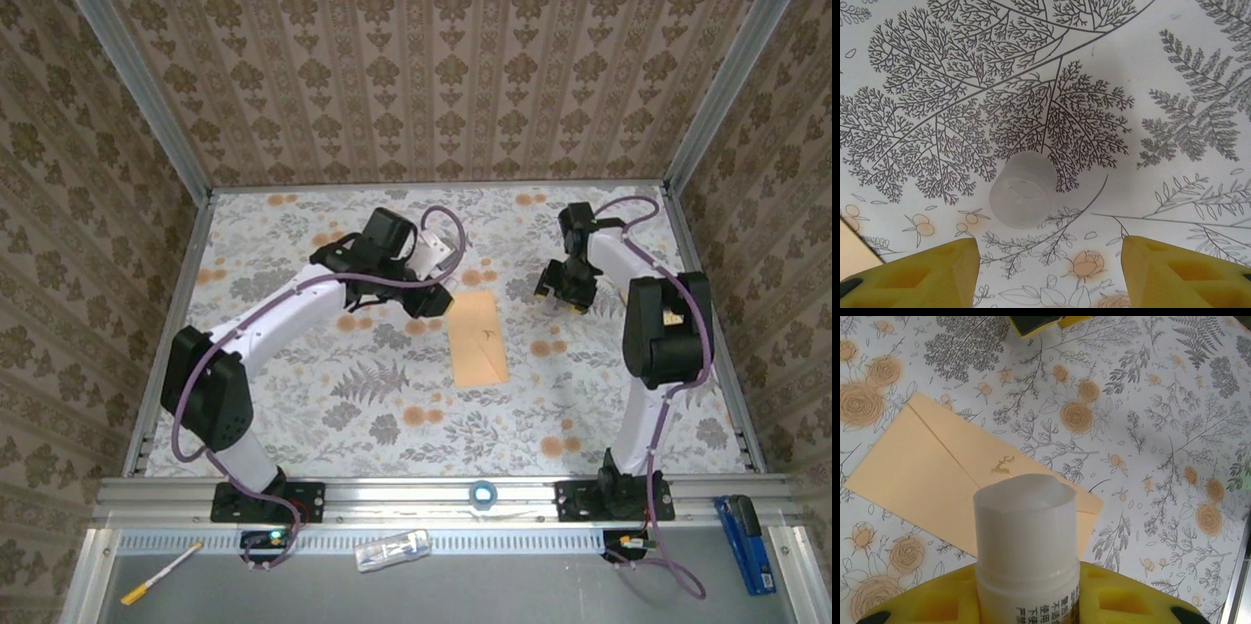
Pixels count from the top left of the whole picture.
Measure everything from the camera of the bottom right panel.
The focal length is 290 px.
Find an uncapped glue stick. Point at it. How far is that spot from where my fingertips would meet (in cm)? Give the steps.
Where the fingertips would meet: pixel (1030, 577), depth ≈ 9.4 cm
Uncapped glue stick: pixel (1023, 523), depth ≈ 5.7 cm
Forward = object depth − fingertip depth = 5.7 − 9.4 = -3.7 cm
Right of the fingertips ≈ -0.2 cm
Down from the fingertips ≈ -2.4 cm
Straight-line distance = √(forward² + right² + down²) = √((-3.7)² + (-0.2)² + (-2.4)²) = 4.4 cm
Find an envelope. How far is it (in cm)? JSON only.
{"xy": [933, 486], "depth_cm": 26.0}
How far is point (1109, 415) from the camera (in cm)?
34.0
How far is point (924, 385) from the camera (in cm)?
28.3
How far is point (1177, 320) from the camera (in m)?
0.42
